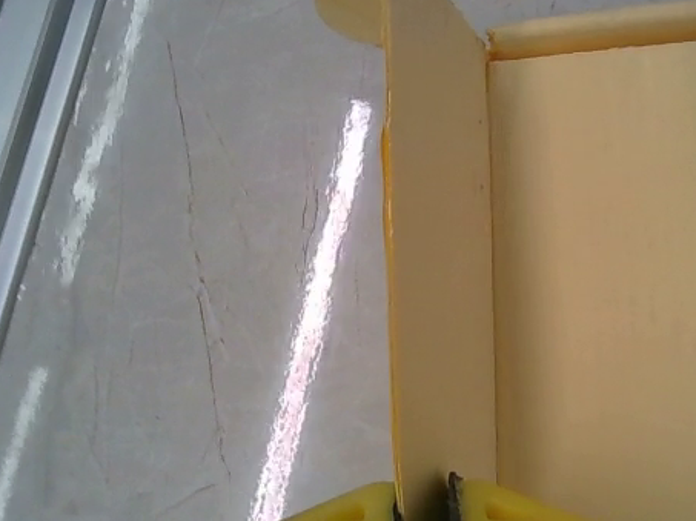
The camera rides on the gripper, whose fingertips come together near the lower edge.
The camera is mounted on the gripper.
sideways move to the yellow-orange thin-card box seen at (687, 318):
right by 6 cm
remaining stroke from the jaw tips to the yellow-orange thin-card box seen at (687, 318):
5 cm
